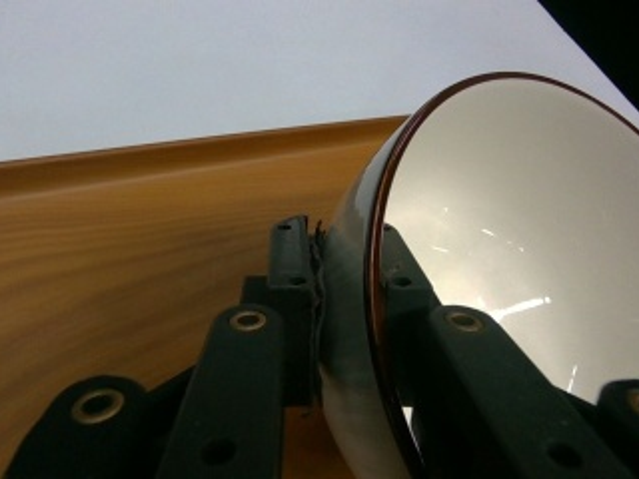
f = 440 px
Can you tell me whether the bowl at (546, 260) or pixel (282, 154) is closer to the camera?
The bowl at (546, 260) is nearer.

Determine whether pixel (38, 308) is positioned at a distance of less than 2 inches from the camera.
no

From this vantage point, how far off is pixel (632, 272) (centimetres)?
That's 16.6 centimetres.

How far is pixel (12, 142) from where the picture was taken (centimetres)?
Estimated at 16.2 centimetres.

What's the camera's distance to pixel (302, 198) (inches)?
I'd estimate 8.2 inches.

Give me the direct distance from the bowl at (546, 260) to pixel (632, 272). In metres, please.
About 0.028 metres.

